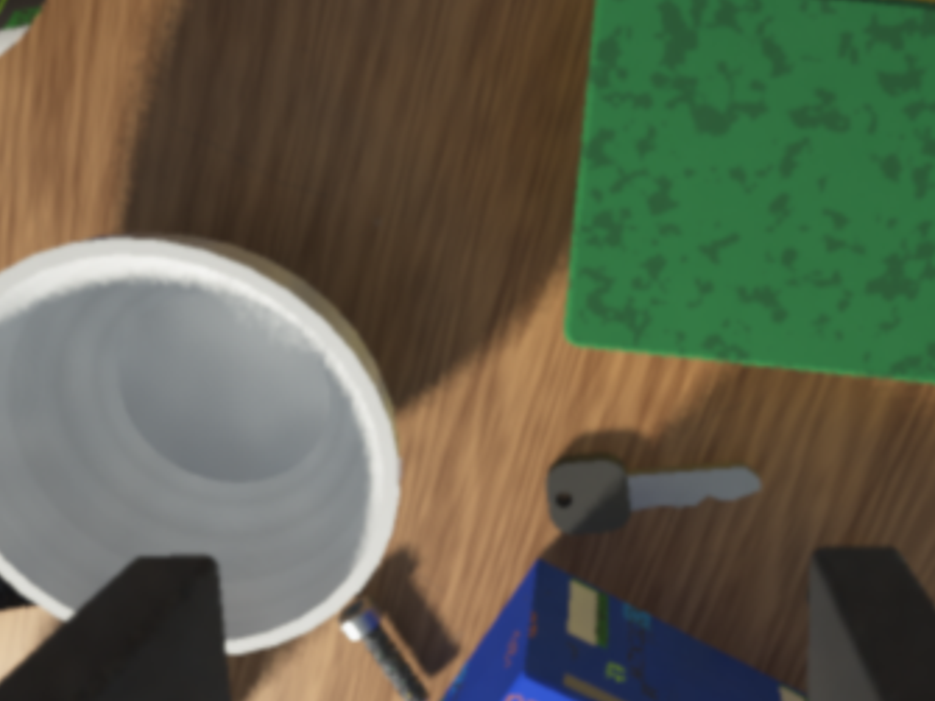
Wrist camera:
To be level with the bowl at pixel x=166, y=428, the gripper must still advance 101 mm.
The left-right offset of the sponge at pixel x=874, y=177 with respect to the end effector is 52 mm to the right.
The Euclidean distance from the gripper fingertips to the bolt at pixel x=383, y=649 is 130 mm.
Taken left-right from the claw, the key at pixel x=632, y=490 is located 16 mm to the right.
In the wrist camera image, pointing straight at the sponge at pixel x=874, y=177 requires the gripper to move up.
